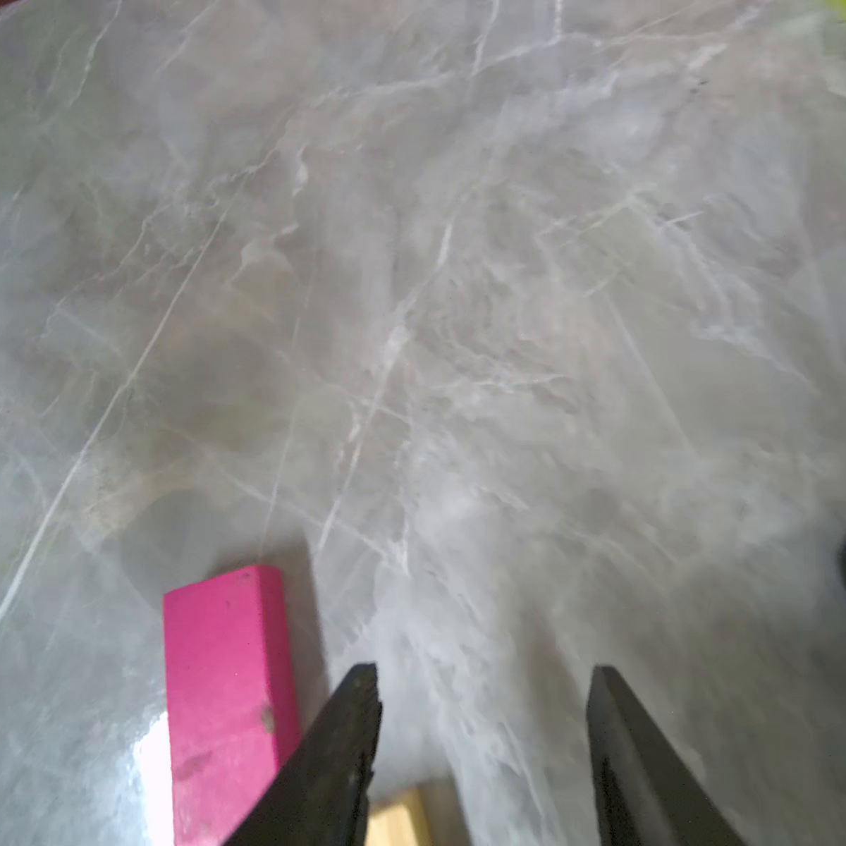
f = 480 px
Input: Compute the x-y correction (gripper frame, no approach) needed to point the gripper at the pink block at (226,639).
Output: Left 71 mm, down 20 mm
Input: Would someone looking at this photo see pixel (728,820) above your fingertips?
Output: No
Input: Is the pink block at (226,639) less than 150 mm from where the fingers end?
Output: Yes
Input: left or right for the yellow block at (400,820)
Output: Left
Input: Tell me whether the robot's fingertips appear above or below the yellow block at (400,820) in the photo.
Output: Above
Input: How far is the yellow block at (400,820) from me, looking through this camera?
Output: 116 mm
